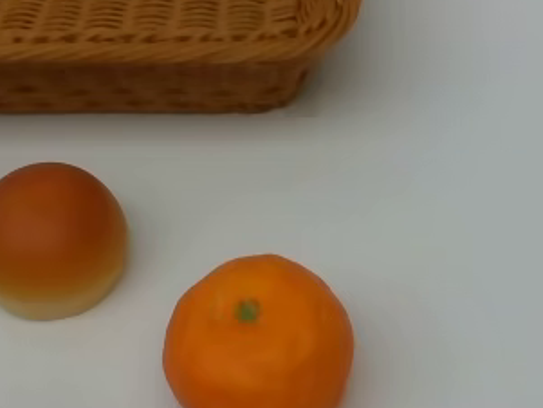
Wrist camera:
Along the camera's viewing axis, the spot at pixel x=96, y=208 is 46.8 centimetres out.
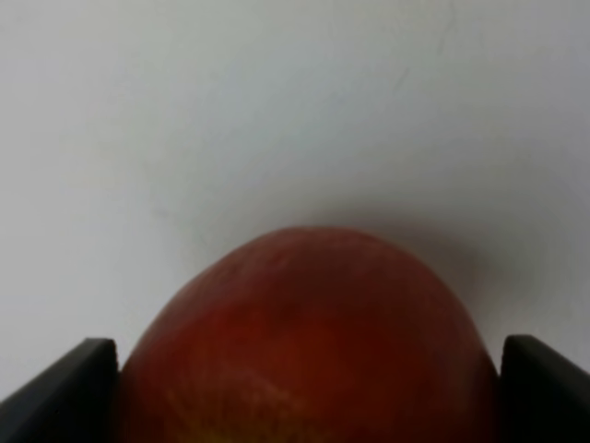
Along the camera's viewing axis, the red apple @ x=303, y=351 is 8.6 centimetres out.
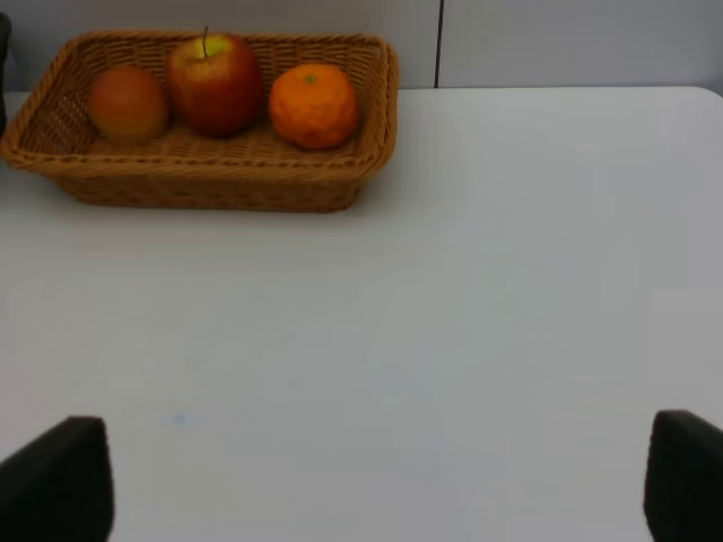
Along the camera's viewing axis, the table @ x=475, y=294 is 50.7 centimetres out.
